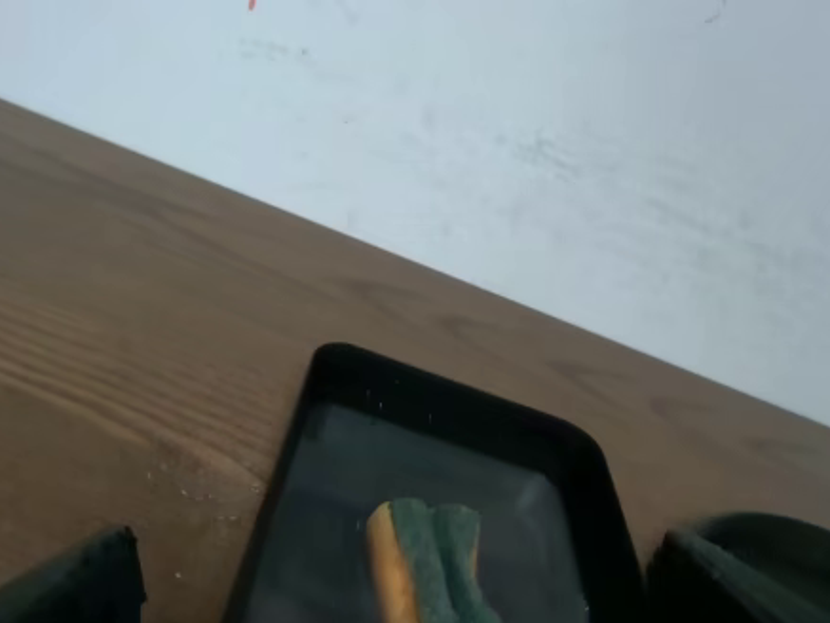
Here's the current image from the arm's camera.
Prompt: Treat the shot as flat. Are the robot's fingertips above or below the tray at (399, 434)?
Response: below

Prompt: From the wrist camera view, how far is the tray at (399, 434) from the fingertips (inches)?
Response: 11.4 inches

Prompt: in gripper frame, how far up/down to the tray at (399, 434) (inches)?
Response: down by 5.8 inches

